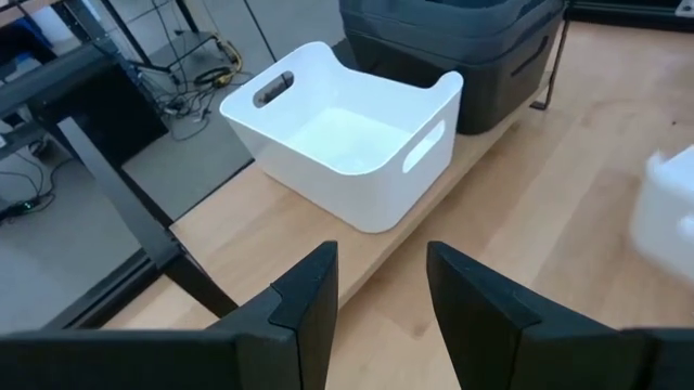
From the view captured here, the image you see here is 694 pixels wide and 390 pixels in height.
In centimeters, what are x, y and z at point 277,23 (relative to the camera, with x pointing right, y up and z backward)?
(-77.4, 186.9, -371.1)

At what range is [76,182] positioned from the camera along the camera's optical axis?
8.937 ft

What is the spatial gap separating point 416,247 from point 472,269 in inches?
10.49

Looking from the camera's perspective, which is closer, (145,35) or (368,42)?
(368,42)

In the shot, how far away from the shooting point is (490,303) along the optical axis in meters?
0.065

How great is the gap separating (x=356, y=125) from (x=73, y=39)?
11.133ft

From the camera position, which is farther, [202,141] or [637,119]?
[202,141]

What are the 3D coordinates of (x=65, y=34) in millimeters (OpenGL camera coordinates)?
(-2219, 1288, -2710)

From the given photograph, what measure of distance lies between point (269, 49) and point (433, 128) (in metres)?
3.274

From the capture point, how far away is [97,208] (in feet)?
7.962

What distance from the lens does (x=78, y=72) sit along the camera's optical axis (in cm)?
230.3

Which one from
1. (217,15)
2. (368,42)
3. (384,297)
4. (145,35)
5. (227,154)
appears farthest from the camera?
(217,15)

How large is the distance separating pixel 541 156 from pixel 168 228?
16.29 inches

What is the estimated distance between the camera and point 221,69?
3271 millimetres

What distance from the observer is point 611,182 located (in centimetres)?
34.4

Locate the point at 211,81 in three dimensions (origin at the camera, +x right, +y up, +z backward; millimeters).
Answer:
(-1243, 1057, -3149)

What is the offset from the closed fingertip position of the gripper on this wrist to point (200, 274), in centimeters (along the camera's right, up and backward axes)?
(-8.1, -1.7, -5.7)

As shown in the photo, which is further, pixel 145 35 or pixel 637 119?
pixel 145 35

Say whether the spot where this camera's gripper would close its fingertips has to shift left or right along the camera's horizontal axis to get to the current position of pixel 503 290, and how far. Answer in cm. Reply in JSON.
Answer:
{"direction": "right", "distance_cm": 2.1}

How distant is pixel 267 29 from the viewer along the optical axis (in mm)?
3650

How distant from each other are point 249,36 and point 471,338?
4.108 m

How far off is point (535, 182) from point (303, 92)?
26.7 cm

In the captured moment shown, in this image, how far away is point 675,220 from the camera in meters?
0.264

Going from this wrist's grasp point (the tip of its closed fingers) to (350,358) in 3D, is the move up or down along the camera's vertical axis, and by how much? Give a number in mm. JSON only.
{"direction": "down", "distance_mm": 112}

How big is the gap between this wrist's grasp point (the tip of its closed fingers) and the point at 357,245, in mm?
200

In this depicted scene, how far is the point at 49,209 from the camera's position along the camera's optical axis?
2556 millimetres

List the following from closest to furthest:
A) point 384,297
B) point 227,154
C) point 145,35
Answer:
1. point 384,297
2. point 227,154
3. point 145,35
